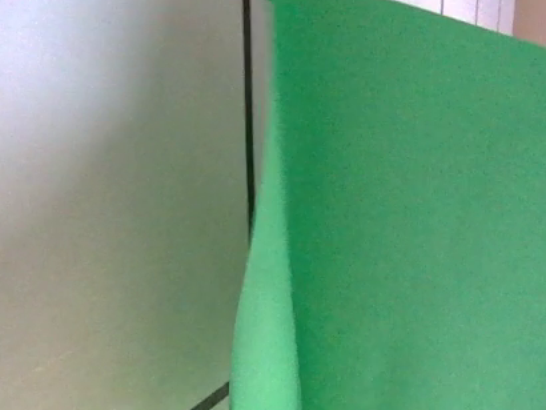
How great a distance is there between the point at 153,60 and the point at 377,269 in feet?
0.21

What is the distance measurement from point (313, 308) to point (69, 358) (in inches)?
2.17

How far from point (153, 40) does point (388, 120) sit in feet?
0.16

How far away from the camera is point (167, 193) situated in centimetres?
10.9

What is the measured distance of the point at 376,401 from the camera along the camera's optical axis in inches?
4.94

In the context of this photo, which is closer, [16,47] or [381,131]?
[16,47]

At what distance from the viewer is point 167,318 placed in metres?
0.11

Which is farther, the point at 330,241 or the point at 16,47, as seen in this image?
the point at 330,241

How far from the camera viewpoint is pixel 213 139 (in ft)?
0.40

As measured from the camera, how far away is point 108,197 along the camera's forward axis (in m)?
0.09

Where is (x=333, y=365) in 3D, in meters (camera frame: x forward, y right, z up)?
(0.123, 0.014, -0.038)

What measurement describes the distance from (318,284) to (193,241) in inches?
1.17

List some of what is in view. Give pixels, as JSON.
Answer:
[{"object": "green paper", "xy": [432, 236]}]

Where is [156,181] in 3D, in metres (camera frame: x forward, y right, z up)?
(0.106, -0.024, 0.005)

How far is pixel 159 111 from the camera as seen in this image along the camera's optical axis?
10.6 centimetres

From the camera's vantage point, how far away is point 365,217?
11.5cm

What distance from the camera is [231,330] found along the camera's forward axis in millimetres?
134

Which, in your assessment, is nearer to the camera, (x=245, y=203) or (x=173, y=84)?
(x=173, y=84)
